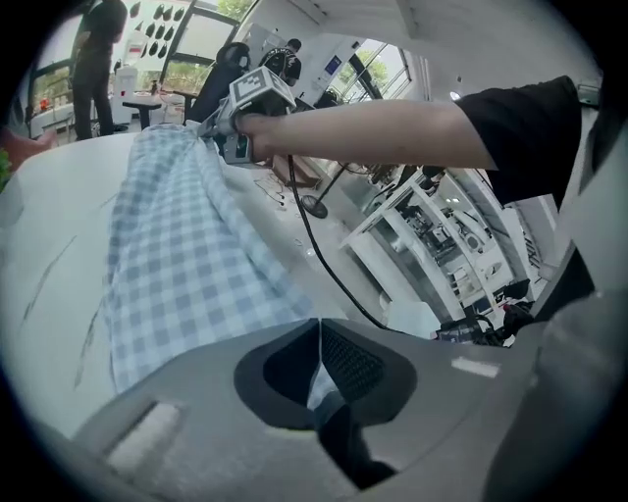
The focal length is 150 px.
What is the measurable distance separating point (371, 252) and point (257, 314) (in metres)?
1.727

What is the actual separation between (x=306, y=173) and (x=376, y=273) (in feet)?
5.556

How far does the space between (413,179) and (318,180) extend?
1504 millimetres

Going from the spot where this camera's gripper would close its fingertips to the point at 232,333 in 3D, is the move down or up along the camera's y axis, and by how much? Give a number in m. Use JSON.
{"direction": "down", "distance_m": 0.038}

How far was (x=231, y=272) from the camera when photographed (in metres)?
0.175

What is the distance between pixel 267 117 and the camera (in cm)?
17.4

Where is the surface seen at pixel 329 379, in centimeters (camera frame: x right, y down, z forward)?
(1.7, 18.1, 15.9)

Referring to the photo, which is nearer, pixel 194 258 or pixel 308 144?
pixel 194 258

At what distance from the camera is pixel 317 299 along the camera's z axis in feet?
0.777

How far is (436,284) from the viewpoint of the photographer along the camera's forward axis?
3.594 ft

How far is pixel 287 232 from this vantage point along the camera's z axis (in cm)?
29.6

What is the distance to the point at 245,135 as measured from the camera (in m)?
0.184

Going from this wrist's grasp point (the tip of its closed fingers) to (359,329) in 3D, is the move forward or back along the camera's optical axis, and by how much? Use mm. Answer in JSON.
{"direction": "back", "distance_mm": 26}

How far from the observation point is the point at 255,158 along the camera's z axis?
0.210 metres

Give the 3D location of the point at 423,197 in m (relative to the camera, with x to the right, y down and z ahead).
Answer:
(0.891, -0.404, 1.049)

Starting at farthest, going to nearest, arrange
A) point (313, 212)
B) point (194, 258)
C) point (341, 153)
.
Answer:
point (313, 212)
point (341, 153)
point (194, 258)

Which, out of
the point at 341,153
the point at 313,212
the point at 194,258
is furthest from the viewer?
the point at 313,212

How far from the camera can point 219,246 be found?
0.593 feet

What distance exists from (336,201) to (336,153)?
7.049 feet

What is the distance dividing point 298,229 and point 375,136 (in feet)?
4.599

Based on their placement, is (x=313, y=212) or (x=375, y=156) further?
(x=313, y=212)

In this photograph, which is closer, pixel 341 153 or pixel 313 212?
pixel 341 153

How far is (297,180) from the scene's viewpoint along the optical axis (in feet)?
6.565

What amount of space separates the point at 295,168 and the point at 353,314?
2.110m

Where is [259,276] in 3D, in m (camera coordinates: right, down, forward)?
(-0.080, 0.042, 0.199)

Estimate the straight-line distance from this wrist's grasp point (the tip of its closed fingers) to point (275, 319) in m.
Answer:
0.096

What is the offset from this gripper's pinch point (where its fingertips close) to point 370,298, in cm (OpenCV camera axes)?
(57.7, 52.0, 139.9)
